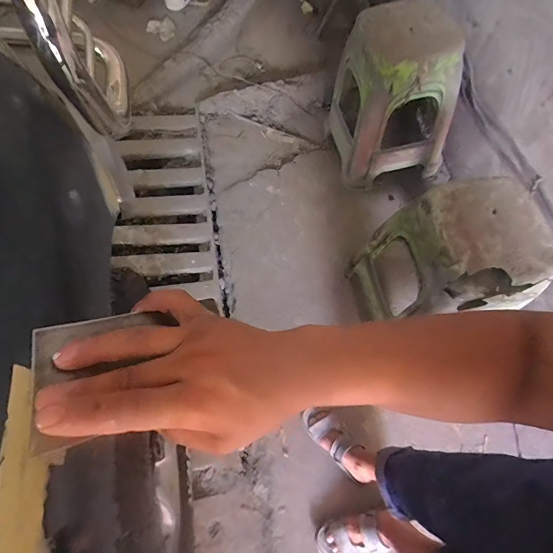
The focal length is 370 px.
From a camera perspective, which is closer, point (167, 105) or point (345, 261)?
point (345, 261)

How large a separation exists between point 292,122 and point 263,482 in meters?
1.36

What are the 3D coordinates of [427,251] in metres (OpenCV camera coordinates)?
(0.331, -0.055, 0.807)

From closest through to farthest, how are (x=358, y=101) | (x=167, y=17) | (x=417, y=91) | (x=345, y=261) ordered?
1. (x=417, y=91)
2. (x=358, y=101)
3. (x=345, y=261)
4. (x=167, y=17)

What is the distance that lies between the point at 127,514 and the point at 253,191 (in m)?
1.14

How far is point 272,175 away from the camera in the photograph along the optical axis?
4.822 feet

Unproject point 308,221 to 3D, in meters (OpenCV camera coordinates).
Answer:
(0.118, -0.207, 1.376)

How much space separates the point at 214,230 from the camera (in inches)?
54.29

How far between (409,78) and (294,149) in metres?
0.60

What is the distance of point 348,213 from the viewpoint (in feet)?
4.62

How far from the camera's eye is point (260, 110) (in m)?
1.60

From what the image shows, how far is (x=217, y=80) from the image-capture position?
176.4cm

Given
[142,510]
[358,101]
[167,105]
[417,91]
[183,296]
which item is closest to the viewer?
[183,296]

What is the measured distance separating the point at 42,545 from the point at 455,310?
833mm

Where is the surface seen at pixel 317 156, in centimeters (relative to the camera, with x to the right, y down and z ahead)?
(16.8, -48.5, 149.2)

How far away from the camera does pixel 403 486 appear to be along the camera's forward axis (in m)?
0.79

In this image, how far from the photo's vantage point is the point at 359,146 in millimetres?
1297

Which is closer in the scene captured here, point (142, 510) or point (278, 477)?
point (142, 510)

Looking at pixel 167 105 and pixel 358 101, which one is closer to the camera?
pixel 358 101

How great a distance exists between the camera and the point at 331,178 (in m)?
1.43

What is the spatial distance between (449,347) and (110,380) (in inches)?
9.75

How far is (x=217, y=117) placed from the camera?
160.0 cm

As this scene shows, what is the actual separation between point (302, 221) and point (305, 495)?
0.88 m
